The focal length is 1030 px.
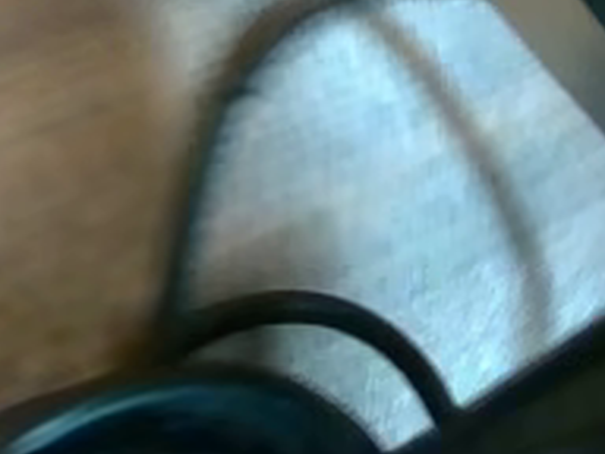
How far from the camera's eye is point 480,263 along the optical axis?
0.22m

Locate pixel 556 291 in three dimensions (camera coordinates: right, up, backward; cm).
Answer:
(5.9, -1.5, -23.3)

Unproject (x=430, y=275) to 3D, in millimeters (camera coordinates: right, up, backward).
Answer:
(27, -10, -212)

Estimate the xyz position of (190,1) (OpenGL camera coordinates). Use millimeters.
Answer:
(-18, 38, -176)

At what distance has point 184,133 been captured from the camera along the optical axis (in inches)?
6.97

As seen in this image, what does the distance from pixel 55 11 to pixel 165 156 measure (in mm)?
29

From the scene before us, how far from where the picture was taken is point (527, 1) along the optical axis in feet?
0.36

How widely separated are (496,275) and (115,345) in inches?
3.51

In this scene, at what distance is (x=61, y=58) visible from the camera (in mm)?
164

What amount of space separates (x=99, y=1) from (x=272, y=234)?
0.05 metres

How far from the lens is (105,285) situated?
17.2 cm

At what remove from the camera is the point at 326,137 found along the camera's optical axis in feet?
0.64

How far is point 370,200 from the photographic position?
0.659ft

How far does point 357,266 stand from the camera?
20.0 centimetres

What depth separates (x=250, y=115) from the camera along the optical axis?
18.4 centimetres

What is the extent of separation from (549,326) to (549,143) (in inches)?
1.66

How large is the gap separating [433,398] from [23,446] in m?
0.09
